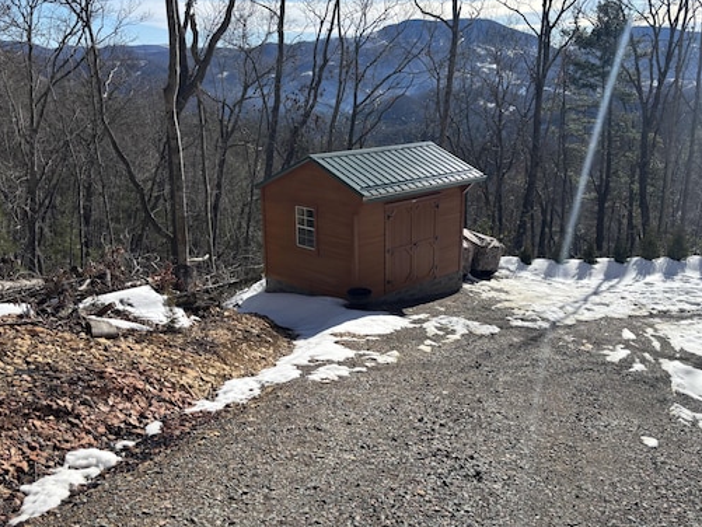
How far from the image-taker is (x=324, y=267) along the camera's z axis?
1081cm

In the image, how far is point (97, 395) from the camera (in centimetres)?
558

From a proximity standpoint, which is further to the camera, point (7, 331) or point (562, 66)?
point (562, 66)

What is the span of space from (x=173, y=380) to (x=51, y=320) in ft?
5.53

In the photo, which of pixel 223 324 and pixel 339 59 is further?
pixel 339 59

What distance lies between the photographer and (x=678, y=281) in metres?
13.6

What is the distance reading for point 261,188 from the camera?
37.7 feet

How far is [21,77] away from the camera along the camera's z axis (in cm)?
2377

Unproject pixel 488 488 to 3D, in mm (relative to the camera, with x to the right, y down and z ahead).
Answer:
(1050, 1711, 4706)

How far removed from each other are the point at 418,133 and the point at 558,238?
32.1ft

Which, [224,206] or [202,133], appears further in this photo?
[224,206]

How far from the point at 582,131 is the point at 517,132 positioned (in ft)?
8.75

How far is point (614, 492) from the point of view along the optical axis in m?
4.82

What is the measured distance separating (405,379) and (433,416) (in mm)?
1101

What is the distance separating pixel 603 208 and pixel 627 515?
21.8m

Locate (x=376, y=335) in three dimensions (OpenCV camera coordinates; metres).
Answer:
(0.36, 1.02, 8.76)

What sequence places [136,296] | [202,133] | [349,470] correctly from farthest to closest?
[202,133] > [136,296] > [349,470]

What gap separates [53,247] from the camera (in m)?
19.3

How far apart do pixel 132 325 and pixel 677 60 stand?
22935 millimetres

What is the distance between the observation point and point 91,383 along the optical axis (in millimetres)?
5703

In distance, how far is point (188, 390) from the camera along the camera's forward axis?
20.5ft

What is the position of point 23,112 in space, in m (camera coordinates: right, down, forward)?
(-13.49, -6.22, 25.40)

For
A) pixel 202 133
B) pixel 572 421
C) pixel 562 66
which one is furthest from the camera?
pixel 562 66
